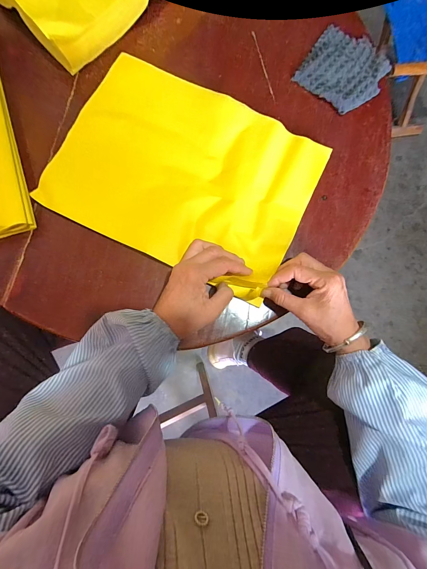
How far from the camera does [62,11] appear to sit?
14.35 inches

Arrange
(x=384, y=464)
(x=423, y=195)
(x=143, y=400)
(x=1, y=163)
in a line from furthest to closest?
(x=423, y=195) > (x=143, y=400) > (x=1, y=163) > (x=384, y=464)

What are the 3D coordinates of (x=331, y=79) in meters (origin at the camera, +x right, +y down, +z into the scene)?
(0.191, -0.330, 0.429)

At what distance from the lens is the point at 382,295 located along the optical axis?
3.140ft

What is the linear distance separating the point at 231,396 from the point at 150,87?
831 millimetres

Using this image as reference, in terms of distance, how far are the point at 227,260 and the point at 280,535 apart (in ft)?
0.873

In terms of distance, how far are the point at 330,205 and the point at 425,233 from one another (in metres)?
0.831

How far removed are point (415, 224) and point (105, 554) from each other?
1.211 meters

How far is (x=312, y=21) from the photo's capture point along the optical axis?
1.463ft

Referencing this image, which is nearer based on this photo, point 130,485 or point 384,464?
point 130,485

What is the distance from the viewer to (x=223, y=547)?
0.632 ft

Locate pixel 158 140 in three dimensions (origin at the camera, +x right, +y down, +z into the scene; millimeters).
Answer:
(-83, -217, 400)

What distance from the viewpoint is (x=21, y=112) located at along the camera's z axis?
1.331 ft

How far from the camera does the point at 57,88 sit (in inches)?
15.99

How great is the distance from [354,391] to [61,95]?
585 millimetres

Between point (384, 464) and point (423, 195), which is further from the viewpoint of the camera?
point (423, 195)

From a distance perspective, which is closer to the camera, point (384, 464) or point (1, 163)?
point (384, 464)

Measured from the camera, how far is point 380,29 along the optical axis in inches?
30.63

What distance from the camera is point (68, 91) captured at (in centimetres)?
40.9

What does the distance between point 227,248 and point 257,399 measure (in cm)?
63.9

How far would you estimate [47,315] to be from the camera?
36.6cm

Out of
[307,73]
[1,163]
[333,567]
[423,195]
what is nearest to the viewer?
[333,567]

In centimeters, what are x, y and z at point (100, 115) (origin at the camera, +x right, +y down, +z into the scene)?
(-16.5, -24.6, 38.7)
